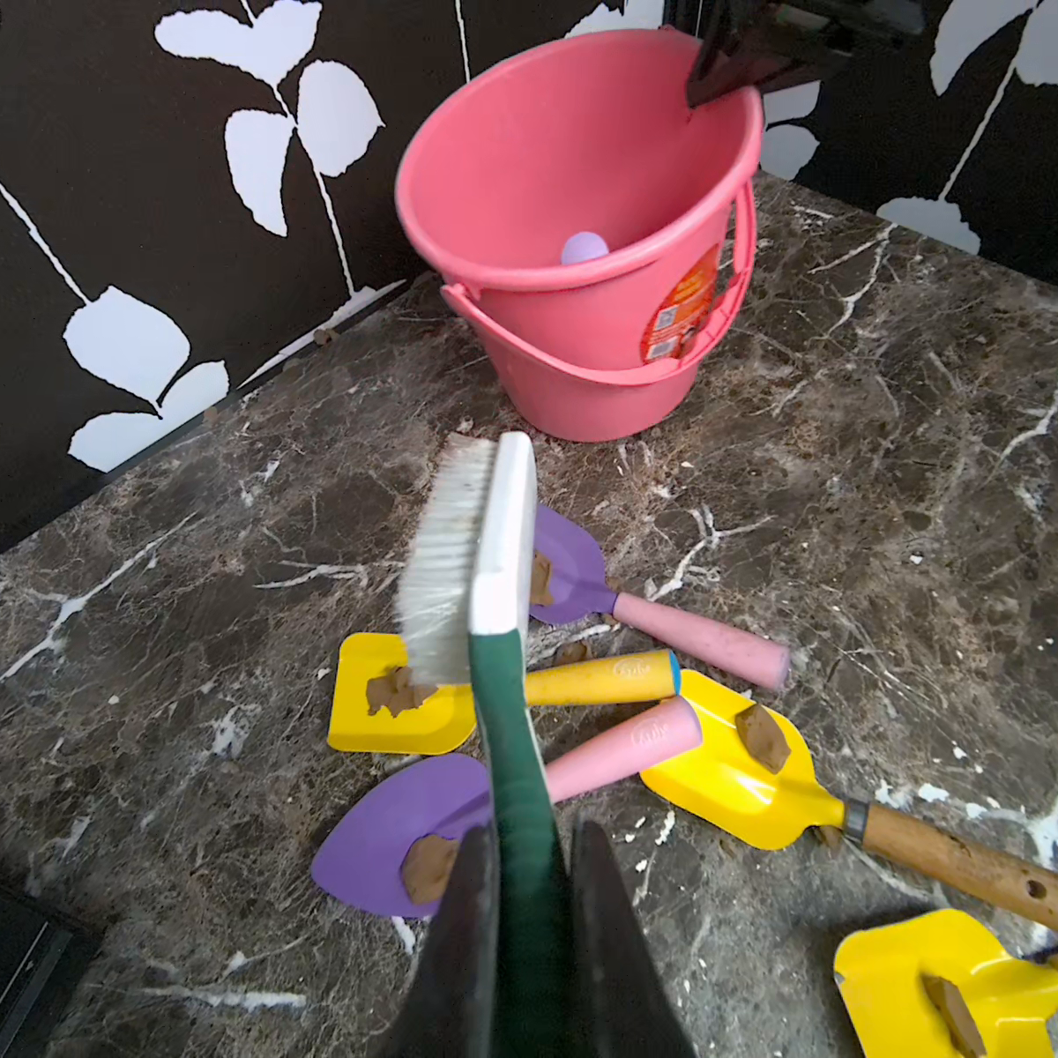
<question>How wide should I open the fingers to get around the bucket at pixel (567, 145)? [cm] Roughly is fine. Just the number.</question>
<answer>18</answer>
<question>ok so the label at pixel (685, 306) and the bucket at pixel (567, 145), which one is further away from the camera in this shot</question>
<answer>bucket</answer>
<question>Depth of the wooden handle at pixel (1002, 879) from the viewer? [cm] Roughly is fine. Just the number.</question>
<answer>26</answer>
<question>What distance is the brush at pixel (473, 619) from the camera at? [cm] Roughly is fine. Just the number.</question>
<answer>12</answer>
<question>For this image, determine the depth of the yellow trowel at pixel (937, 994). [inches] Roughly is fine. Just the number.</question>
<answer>10</answer>
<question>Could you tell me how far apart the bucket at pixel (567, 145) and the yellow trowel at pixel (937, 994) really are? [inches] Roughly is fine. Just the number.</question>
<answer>20</answer>
